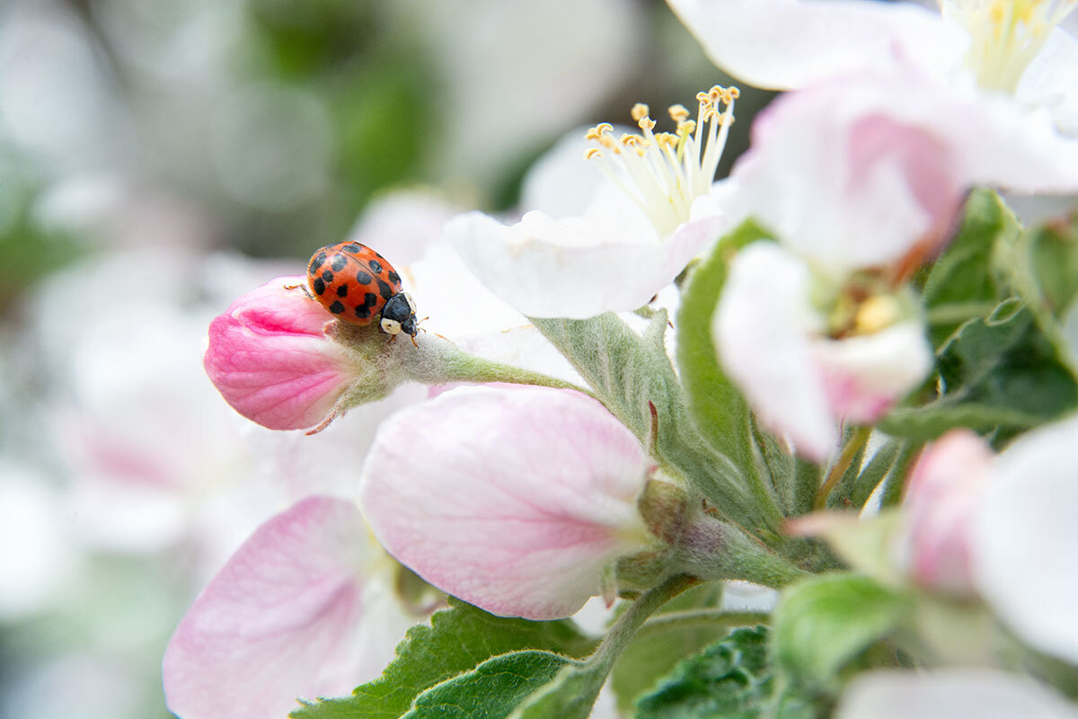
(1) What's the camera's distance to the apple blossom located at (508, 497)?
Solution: I'd estimate 8.2 cm.
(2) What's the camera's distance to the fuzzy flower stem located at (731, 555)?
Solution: I'd estimate 8.5 cm.
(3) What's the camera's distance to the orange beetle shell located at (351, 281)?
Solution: I'd estimate 9.1 cm.
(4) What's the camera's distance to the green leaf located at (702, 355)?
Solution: I'd estimate 8.2 cm.
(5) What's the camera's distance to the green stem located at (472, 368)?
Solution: I'd estimate 9.4 cm.
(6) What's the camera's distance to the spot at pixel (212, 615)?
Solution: I'd estimate 9.9 cm.
